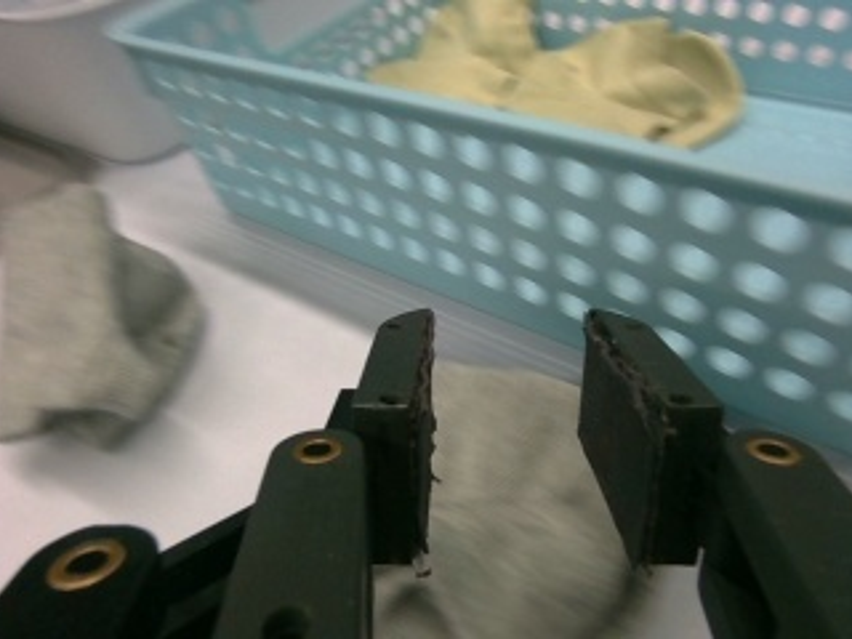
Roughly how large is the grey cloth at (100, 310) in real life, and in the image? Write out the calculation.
Real size ≈ 7.7 cm
Edges: (93, 440), (106, 203)
Size in the image = √((106 − 93)² + (440 − 203)²) = 237 px
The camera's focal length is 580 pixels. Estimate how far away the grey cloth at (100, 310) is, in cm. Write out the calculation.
Distance from the camera = focal length × real size ÷ size in the image = 580 × 7.7 ÷ 237 = 18.8 cm
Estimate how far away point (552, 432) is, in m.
0.161
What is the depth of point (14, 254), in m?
0.187
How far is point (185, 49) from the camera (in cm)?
19.2
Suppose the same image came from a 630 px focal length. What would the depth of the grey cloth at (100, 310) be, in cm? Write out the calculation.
Distance from the camera = focal length × real size ÷ size in the image = 630 × 7.7 ÷ 237 = 20.5 cm
